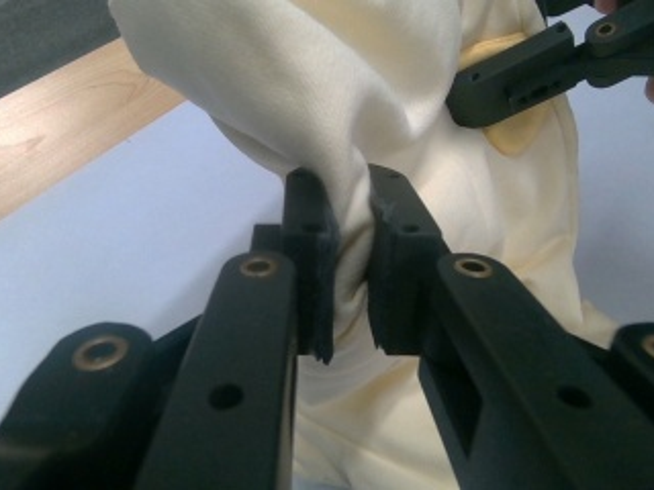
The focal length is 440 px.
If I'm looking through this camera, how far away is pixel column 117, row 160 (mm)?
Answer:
approx. 244 millimeters
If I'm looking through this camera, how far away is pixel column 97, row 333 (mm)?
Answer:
approx. 66 millimeters
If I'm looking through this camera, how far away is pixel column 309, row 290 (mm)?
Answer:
approx. 88 millimeters
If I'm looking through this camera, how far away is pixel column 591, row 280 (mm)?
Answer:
approx. 256 millimeters
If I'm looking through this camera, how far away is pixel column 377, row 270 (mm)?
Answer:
approx. 96 millimeters
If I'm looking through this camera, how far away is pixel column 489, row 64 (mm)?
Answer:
approx. 137 millimeters
